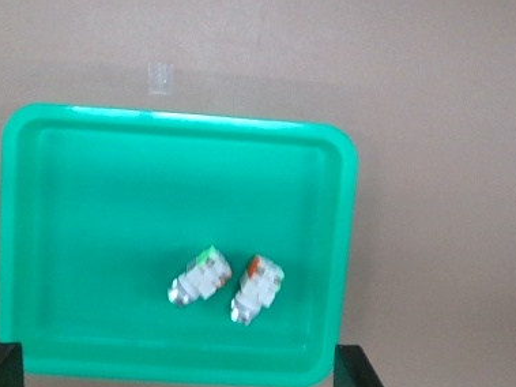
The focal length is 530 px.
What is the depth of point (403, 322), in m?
0.558
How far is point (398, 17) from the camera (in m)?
0.511
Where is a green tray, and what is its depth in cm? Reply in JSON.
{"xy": [115, 195], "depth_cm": 53.1}
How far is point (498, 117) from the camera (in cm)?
52.9
